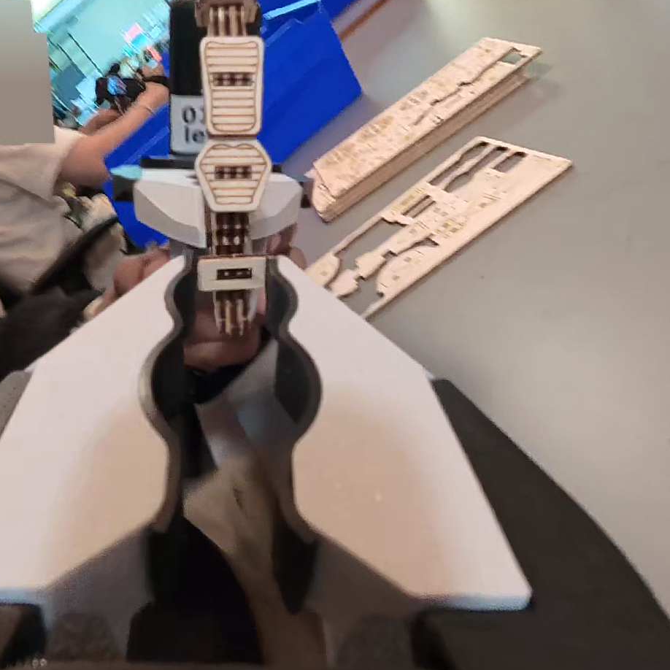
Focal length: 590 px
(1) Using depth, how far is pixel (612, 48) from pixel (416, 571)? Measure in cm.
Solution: Around 41 centimeters.
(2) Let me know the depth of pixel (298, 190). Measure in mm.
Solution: 226 millimeters from the camera.
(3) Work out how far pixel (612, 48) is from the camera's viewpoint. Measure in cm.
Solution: 39 centimeters from the camera.
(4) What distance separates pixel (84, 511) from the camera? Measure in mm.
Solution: It's 68 millimeters away.
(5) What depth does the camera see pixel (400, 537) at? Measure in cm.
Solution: Maybe 7 centimeters.
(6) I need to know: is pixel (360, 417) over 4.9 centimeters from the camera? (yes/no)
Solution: yes
